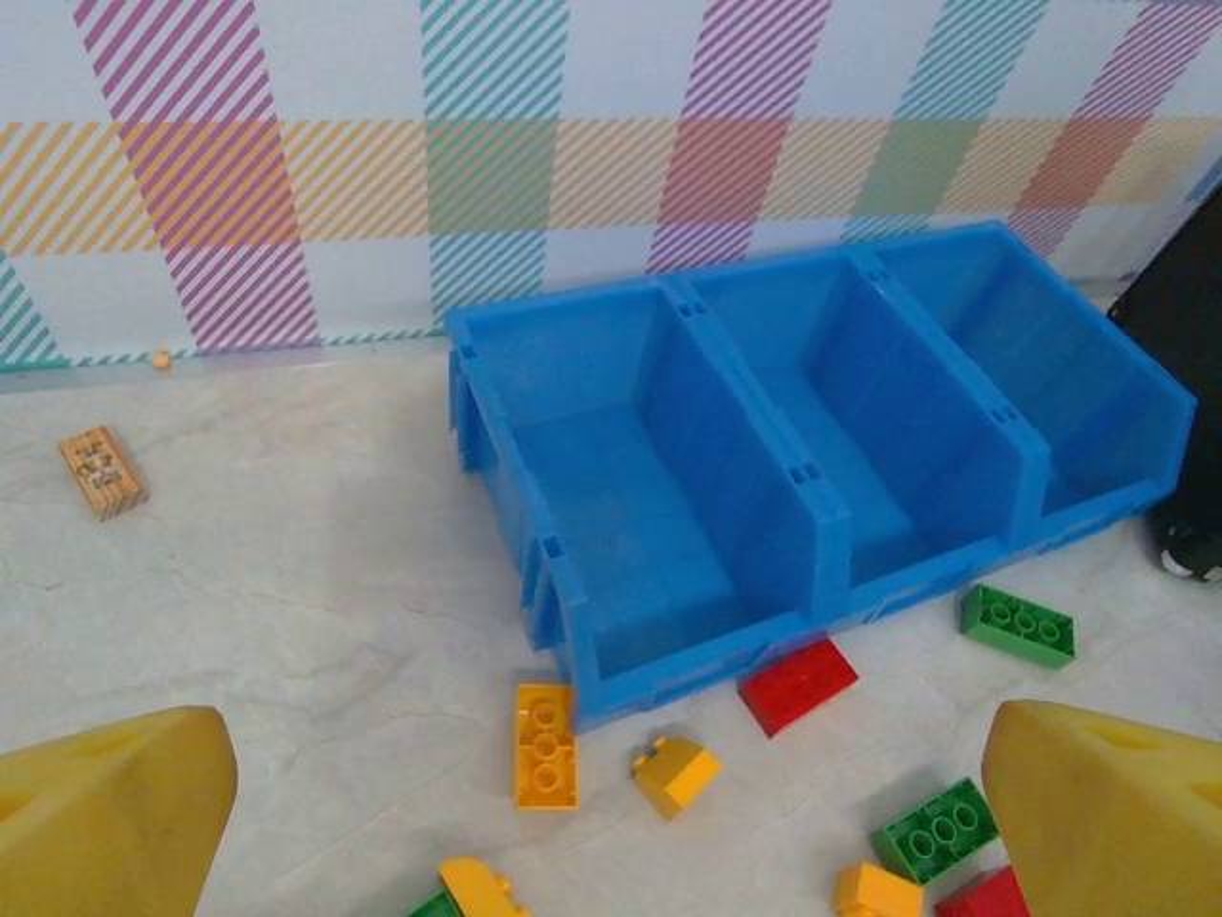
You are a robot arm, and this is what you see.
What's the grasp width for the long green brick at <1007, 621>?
I'd say 3.6 centimeters.
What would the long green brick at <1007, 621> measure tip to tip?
Around 7.2 centimeters, longest side.
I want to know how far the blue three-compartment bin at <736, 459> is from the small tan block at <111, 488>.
About 37.7 centimeters apart.
